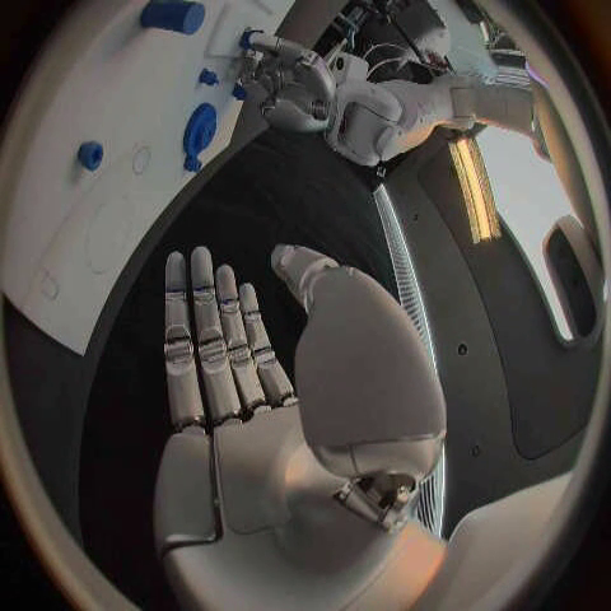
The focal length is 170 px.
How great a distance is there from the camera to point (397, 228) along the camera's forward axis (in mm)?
1894

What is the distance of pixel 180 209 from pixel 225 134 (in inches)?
5.99

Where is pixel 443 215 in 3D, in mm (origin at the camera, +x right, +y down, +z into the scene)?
(1482, -752, 1322)

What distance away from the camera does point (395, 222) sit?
1971mm

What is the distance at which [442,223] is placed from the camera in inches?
52.53

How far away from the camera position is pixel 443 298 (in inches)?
48.19

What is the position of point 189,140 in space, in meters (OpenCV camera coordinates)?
(-0.143, -0.169, 0.152)

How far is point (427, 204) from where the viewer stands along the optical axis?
1.533 metres

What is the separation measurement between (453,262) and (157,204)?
1908 mm

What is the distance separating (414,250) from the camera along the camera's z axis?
161.9cm

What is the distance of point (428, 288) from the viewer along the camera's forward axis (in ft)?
4.533

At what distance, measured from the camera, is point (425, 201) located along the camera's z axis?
1.552 metres

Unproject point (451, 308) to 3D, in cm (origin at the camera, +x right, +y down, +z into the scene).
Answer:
(129.4, 1.7, 114.2)

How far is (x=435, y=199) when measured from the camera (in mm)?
1419
